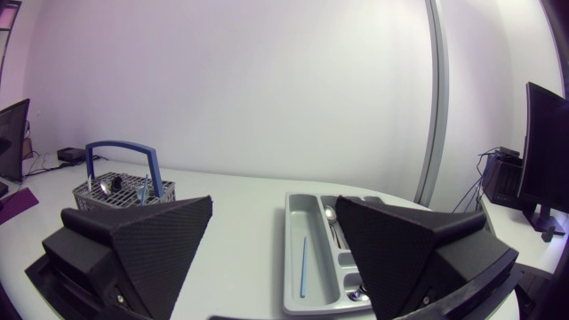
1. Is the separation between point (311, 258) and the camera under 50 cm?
yes
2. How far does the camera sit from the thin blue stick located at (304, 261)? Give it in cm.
Depth: 34.7 cm.
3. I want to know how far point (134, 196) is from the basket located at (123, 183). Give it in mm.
Around 82 mm, point to point.
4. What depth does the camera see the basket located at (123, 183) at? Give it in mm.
Maybe 342 mm.
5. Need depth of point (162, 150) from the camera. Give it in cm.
81.5 cm, roughly.
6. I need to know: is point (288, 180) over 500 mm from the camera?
yes
